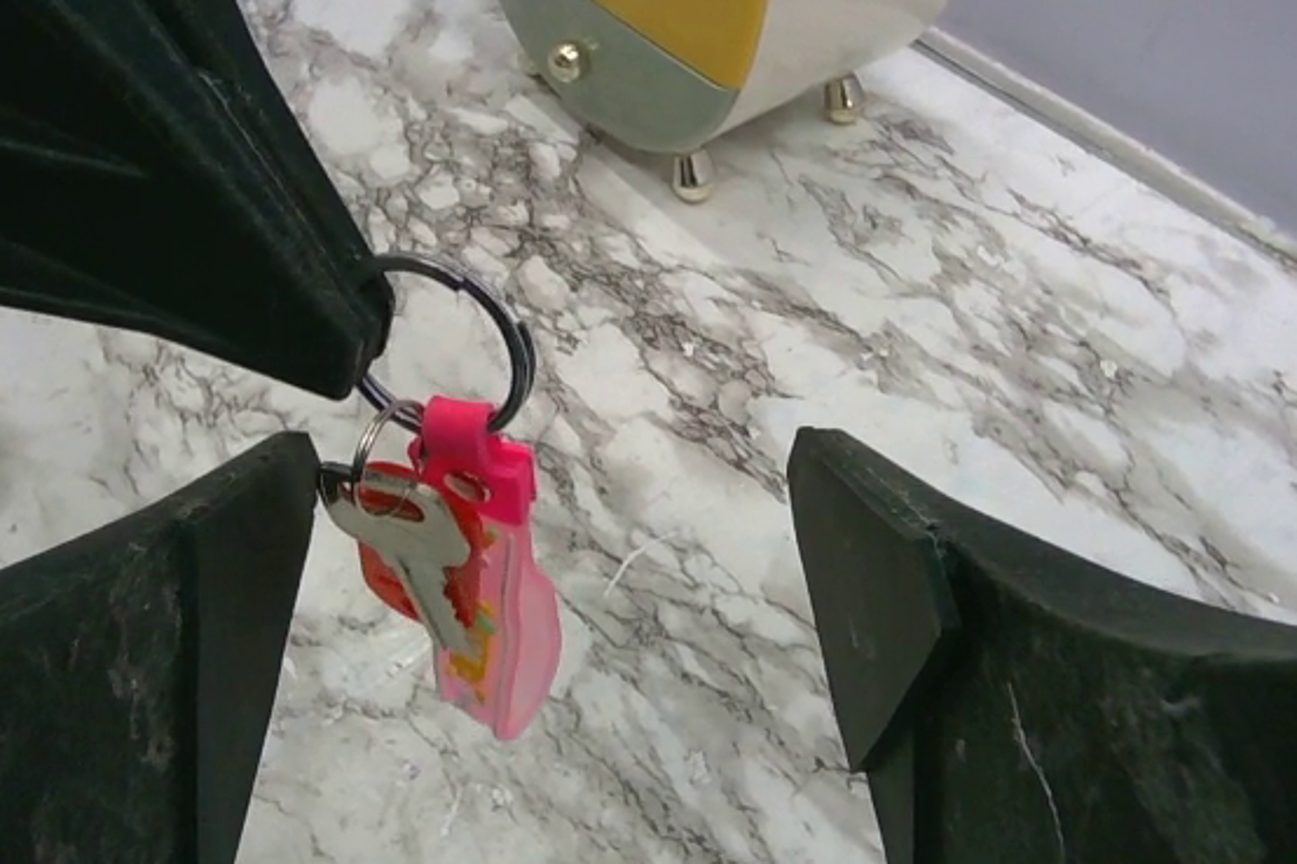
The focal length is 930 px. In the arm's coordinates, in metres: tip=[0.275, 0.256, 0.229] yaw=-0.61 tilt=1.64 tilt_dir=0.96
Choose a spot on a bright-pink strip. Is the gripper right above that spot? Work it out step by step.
Bright-pink strip: pixel (506, 638)
Spot straight below the gripper: (549, 830)
Gap right in the image ≈ -0.008 m
Gap up in the image ≈ -0.019 m, ignoring height (the point only appears above the landing spot because of the viewpoint)
Image right, in the arm's axes = (cos(yaw), sin(yaw)) = (cos(-0.61), sin(-0.61)) = (0.820, -0.573)
Image up, in the arm's axes = (-sin(yaw), cos(yaw)) = (0.573, 0.820)
Move = gap right · image right + gap up · image up = -0.008 · (0.820, -0.573) + (-0.019) · (0.573, 0.820) = (-0.017, -0.011) m
New position = tip + move = (0.275, 0.256) + (-0.017, -0.011) = (0.258, 0.245) m
Length of the move = √((-0.017)² + (-0.011)²) = 0.02025 m
Lined up (within 0.02 m)? 0.02025 ≥ 0.02, so no
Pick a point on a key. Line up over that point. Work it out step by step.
Key: pixel (403, 528)
Spot straight below the gripper: (549, 830)
Gap right in the image ≈ -0.024 m
Gap up in the image ≈ -0.012 m, ignoring height (the point only appears above the landing spot because of the viewpoint)
Image right, in the arm's axes = (cos(yaw), sin(yaw)) = (cos(-0.61), sin(-0.61)) = (0.820, -0.573)
Image up, in the arm's axes = (-sin(yaw), cos(yaw)) = (0.573, 0.820)
Move = gap right · image right + gap up · image up = -0.024 · (0.820, -0.573) + (-0.012) · (0.573, 0.820) = (-0.027, 0.004) m
New position = tip + move = (0.275, 0.256) + (-0.027, 0.004) = (0.248, 0.260) m
Length of the move = √((-0.027)² + 0.004²) = 0.027 m
Already lined up (within 0.02 m)? 0.027 ≥ 0.02, so no
